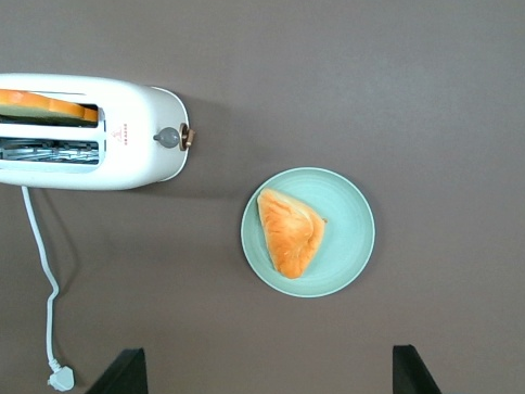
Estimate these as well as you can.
- Of the plate and the toaster, which lies nearer to the camera?
- the toaster
- How wide is the plate, so I know how far to open the claw?
- 20.2 cm
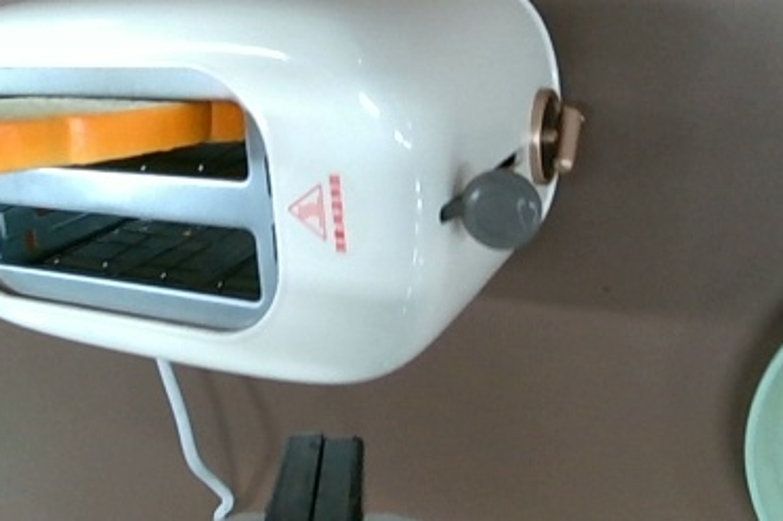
- How wide is the grey button, so I know how far to open the claw?
- 2.4 cm
